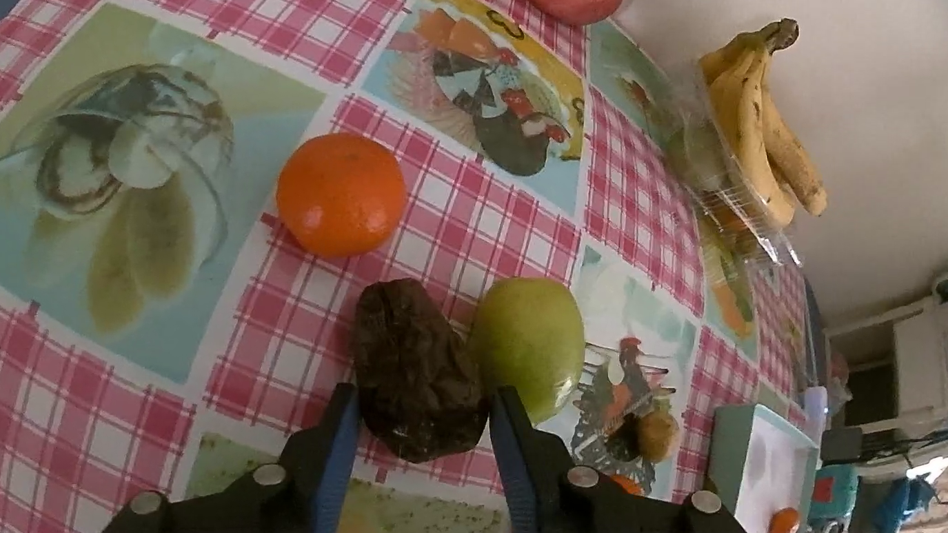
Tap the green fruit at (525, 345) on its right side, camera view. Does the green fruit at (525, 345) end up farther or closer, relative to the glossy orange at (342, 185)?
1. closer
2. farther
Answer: 1. closer
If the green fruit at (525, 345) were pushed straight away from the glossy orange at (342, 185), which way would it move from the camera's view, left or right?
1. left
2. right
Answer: 2. right
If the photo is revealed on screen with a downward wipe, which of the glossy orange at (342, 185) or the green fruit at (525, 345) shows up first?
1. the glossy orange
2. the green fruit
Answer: 1. the glossy orange
